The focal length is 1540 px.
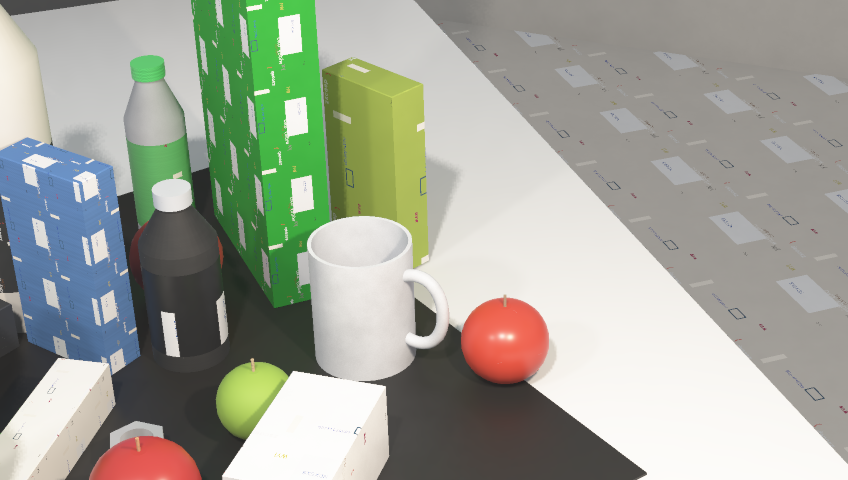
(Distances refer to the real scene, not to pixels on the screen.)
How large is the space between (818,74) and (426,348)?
2.779 meters

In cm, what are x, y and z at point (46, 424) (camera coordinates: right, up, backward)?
(-27.4, -13.4, -111.9)

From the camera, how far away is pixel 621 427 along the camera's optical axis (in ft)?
3.824

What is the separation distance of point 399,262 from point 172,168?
0.299 m

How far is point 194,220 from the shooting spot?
1198mm

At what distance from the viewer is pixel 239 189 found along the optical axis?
52.89 inches

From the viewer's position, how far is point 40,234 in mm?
1208

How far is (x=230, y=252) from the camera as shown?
1.405 metres

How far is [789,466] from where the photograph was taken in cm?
112.0

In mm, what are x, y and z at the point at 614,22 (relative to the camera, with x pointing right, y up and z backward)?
(488, 557, -3943)

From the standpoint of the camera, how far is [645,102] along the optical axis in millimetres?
3667

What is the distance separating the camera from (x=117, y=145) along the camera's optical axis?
63.33 inches

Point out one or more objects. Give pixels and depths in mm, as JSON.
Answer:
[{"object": "mug", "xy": [368, 298], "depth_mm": 1186}]

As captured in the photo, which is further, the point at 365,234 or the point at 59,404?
the point at 365,234

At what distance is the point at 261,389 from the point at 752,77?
2.846 meters

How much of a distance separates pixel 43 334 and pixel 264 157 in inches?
9.24

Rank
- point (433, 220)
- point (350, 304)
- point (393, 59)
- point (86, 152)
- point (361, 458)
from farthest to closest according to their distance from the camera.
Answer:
point (393, 59)
point (86, 152)
point (433, 220)
point (350, 304)
point (361, 458)

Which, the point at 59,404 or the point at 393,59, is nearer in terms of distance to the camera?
the point at 59,404
